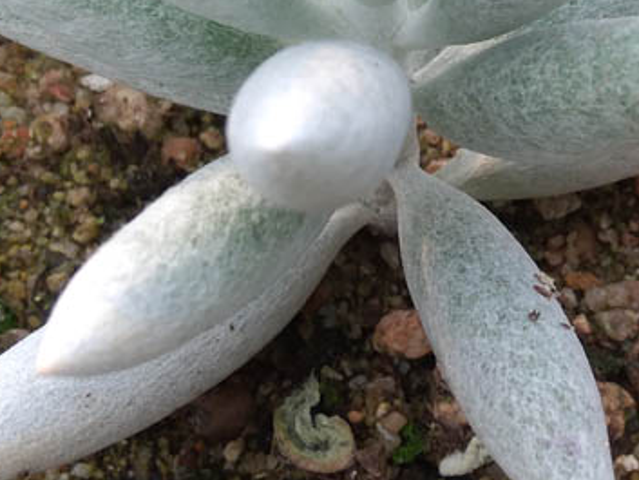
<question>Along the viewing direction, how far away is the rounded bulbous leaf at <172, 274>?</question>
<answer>Estimated at 18.9cm.</answer>
